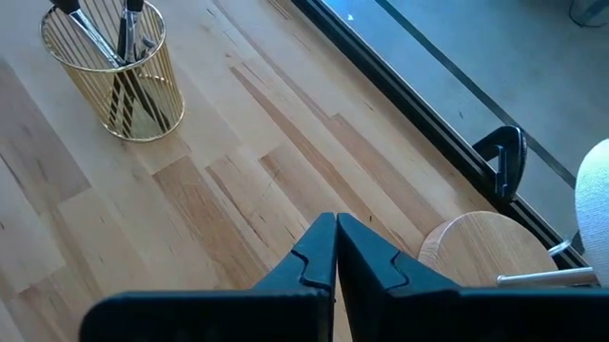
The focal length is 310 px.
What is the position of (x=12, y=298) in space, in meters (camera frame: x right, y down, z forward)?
(-0.220, 0.093, 0.225)

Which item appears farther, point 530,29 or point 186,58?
point 530,29

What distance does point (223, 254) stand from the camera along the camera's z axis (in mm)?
269

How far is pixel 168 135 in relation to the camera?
303mm

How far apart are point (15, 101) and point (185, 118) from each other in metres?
0.150

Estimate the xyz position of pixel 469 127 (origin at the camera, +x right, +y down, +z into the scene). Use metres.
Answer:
(0.764, -0.218, 1.481)

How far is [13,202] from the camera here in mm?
250

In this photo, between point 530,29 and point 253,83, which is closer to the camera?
point 253,83

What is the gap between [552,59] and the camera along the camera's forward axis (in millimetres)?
1850

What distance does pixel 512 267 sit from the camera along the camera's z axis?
28.5cm

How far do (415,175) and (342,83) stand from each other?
0.463 feet

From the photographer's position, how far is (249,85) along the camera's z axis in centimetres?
34.8

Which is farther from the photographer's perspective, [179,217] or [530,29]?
[530,29]

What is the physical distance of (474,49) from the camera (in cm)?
174.5

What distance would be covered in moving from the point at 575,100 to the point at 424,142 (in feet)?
6.446

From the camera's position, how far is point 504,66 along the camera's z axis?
1.735 meters

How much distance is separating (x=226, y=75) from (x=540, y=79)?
203.5 cm

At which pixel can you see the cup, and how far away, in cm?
[119,70], 21.3 cm
